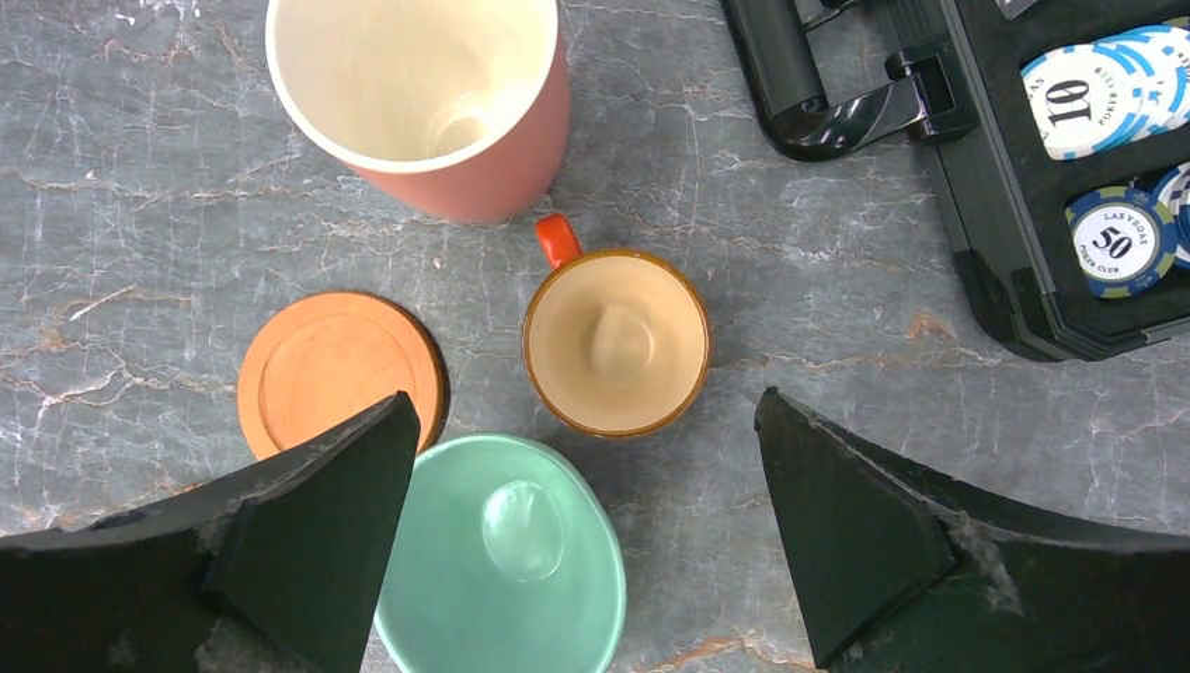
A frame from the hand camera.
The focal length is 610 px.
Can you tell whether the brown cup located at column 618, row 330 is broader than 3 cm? yes
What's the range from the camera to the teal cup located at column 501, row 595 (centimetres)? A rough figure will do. about 25 cm
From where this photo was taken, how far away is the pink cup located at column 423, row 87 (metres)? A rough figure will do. about 0.24 m
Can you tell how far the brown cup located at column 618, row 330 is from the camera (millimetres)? about 257 mm
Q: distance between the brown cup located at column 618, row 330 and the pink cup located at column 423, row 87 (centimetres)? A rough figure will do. about 13 cm
